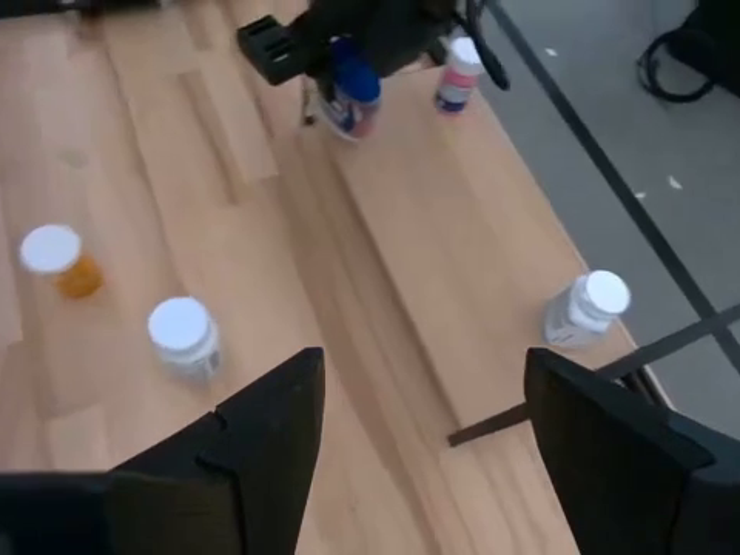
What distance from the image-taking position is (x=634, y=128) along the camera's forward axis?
1.895 meters

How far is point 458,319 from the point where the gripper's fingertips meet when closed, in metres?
0.370

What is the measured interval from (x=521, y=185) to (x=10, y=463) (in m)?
0.543

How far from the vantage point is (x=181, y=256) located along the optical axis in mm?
507

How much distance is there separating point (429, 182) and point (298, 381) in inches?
18.53

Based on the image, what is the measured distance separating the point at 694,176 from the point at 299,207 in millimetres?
1833

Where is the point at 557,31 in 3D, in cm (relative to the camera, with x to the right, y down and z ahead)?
(79.3, -104.2, 209.5)

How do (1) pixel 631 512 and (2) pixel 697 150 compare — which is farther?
(2) pixel 697 150

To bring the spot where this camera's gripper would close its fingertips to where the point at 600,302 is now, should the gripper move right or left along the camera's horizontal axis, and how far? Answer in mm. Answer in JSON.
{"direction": "right", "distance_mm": 174}

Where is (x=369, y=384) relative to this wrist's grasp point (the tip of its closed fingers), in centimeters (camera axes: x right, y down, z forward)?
(-1.4, 8.3, 36.9)

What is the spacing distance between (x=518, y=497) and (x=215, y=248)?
380mm

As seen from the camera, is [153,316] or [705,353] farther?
[705,353]

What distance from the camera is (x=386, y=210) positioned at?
0.513 metres

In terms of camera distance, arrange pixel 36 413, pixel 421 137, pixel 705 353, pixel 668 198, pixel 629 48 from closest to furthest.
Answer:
pixel 36 413 < pixel 421 137 < pixel 705 353 < pixel 668 198 < pixel 629 48

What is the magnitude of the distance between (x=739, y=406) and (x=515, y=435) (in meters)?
1.379

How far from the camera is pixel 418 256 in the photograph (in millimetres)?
495

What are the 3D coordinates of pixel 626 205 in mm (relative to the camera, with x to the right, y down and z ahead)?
(896, -250, 1721)

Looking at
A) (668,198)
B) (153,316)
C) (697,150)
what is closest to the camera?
(153,316)

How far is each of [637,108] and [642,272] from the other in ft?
2.468

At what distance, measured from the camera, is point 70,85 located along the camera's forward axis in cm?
57.9

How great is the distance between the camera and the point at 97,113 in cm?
56.7

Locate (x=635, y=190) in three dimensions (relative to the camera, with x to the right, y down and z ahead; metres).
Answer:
(0.950, -0.311, 1.759)

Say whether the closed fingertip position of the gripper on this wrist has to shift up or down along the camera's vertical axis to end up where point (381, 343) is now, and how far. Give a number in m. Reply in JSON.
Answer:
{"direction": "down", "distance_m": 0.046}

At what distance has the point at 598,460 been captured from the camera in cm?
7.6

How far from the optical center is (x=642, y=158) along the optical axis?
1.830 meters

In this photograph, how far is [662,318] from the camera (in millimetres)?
1539
